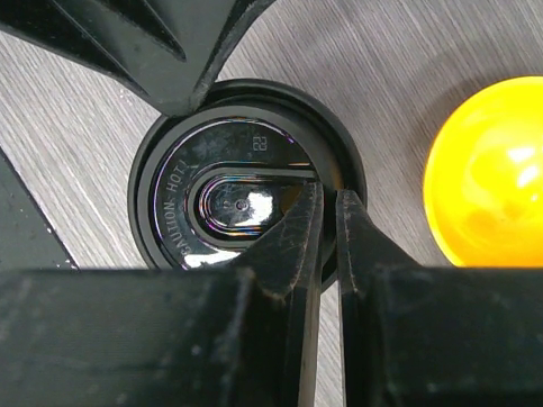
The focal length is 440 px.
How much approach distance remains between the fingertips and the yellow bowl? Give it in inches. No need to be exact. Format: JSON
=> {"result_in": 3}
